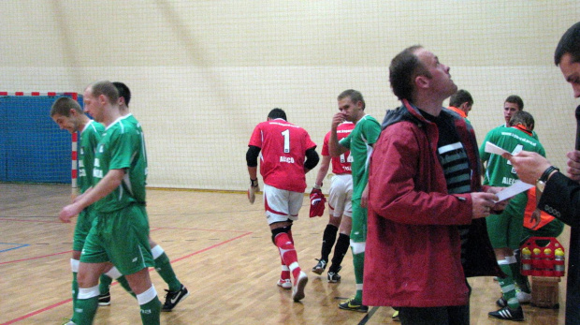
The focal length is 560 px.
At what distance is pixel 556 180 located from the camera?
5.98 ft

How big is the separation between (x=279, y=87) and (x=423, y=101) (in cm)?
1152

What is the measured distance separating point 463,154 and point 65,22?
14.4 metres

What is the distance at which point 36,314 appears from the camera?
4875mm

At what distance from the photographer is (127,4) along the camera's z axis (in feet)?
46.7

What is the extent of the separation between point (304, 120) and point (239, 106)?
1699 mm

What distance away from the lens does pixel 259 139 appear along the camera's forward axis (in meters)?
5.93

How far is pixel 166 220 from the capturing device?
9.95 metres

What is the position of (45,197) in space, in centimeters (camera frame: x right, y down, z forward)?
(-544, 77, 1252)

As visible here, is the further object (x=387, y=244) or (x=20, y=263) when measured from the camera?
(x=20, y=263)

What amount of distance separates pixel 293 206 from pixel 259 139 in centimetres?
79

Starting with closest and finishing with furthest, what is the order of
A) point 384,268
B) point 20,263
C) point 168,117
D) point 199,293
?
point 384,268 < point 199,293 < point 20,263 < point 168,117

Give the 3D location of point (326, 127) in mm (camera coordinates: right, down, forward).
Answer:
(858, -824, 13422)

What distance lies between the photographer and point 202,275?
6.24 metres

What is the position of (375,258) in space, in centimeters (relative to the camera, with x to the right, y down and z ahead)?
(33, 37, 217)

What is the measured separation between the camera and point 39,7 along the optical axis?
14.8 metres

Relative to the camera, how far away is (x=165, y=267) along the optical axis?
4.93m

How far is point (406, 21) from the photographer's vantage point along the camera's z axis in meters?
12.8

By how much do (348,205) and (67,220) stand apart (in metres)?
3.11

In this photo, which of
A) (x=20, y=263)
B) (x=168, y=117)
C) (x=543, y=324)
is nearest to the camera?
(x=543, y=324)

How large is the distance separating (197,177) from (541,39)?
854 centimetres

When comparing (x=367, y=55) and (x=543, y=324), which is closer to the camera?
(x=543, y=324)

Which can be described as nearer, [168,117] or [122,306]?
[122,306]
